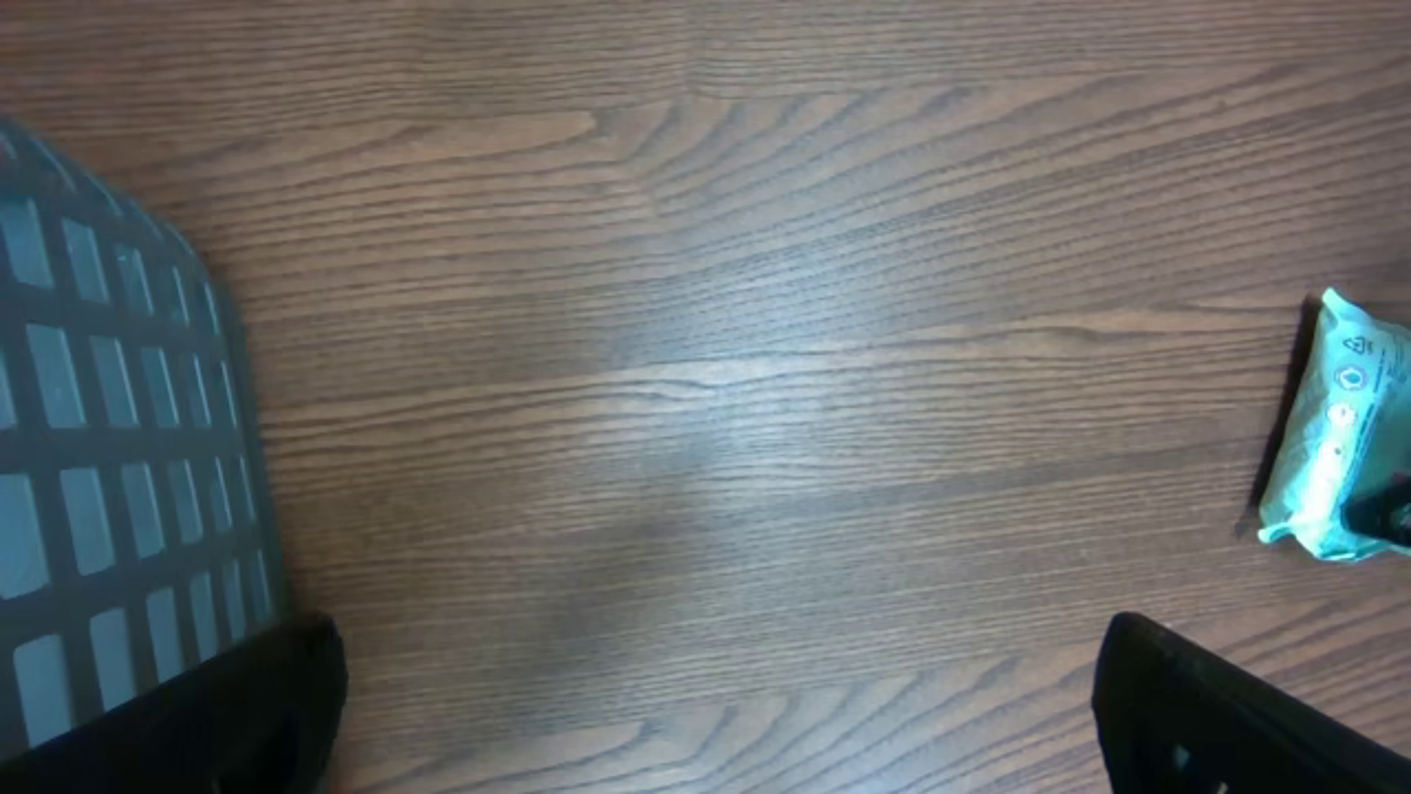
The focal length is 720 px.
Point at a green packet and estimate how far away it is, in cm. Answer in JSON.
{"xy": [1345, 451], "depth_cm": 34.4}
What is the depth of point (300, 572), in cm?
31.3
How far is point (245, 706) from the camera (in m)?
0.078
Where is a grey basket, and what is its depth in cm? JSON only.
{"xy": [139, 541], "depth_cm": 19.8}
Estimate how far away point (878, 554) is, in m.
0.343
